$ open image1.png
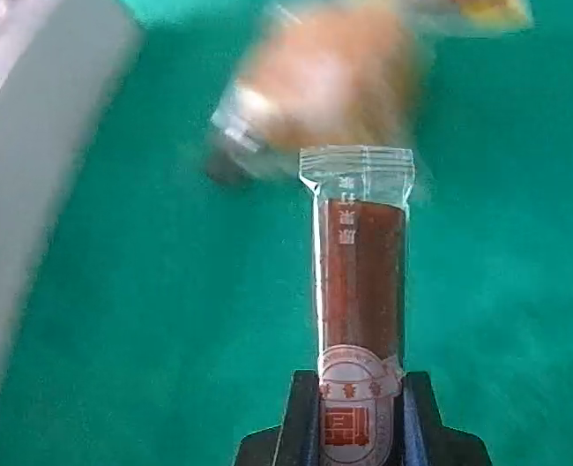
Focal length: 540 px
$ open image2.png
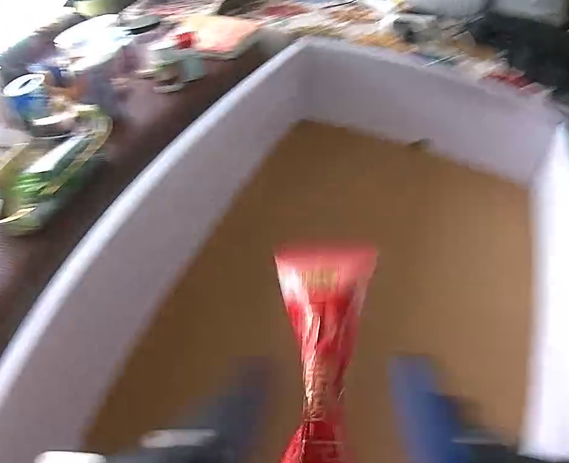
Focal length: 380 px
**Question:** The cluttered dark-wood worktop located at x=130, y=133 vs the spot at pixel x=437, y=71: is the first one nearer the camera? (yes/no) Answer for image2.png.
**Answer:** No.

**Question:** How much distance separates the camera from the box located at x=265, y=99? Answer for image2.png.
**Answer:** 14.2 inches.

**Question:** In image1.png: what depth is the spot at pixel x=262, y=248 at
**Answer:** 10.8 inches.

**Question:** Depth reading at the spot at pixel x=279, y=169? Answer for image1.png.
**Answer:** 10.9 inches.

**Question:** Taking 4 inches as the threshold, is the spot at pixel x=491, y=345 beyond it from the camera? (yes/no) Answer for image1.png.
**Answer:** Yes.

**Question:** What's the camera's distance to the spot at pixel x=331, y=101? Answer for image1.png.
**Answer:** 9.2 inches.

